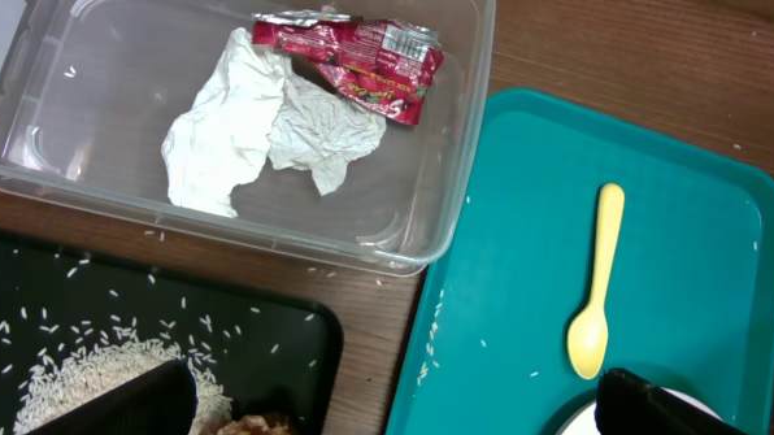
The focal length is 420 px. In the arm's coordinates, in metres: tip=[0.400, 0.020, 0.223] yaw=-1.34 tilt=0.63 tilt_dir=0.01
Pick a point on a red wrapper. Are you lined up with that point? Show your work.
Red wrapper: at (351, 52)
Spot straight below the gripper: (347, 325)
Offset right in the picture ~ -0.005 m
Offset up in the picture ~ 0.198 m
Picture right, in the arm's axes = (cos(yaw), sin(yaw)) = (cos(-1.34), sin(-1.34)) = (0.229, -0.973)
Picture up, in the arm's axes = (-sin(yaw), cos(yaw)) = (0.973, 0.229)
Move = offset right * picture right + offset up * picture up = -0.005 * (0.229, -0.973) + 0.198 * (0.973, 0.229) = (0.192, 0.050) m
New position = tip + move = (0.400, 0.020) + (0.192, 0.050) = (0.592, 0.070) m
Length of the move = sqrt(0.192**2 + 0.050**2) = 0.198 m
Lined up (within 0.02 m)? 0.198 >= 0.02, so no
